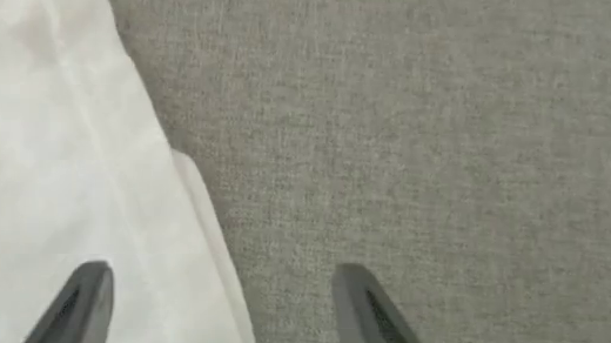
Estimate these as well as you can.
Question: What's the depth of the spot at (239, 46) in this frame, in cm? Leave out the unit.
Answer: 16.7

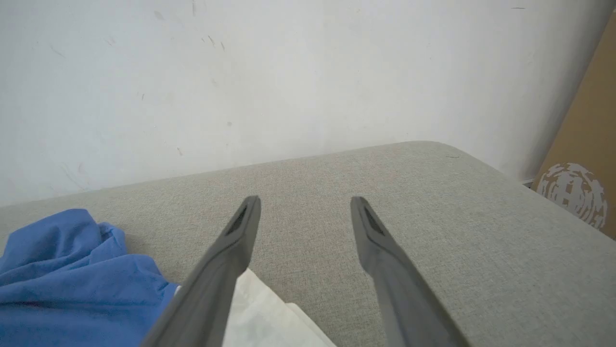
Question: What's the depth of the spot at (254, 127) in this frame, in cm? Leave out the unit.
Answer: 53.8

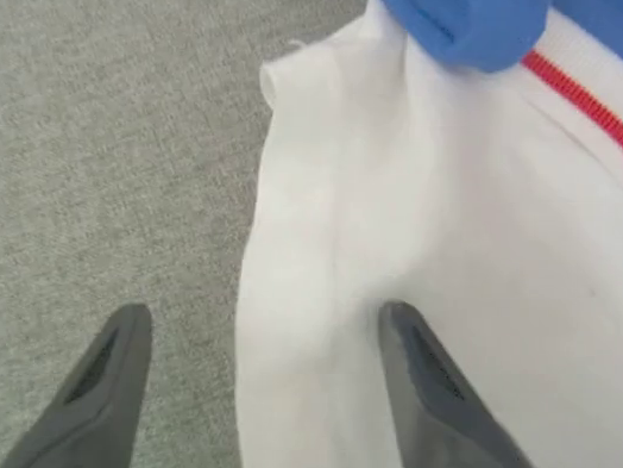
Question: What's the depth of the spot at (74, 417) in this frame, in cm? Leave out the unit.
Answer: 7.6

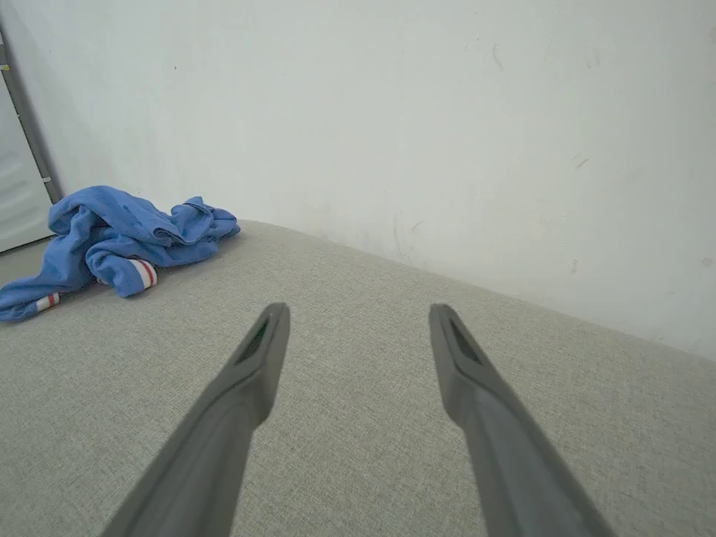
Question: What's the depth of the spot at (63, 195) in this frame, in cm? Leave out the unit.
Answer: 146.4

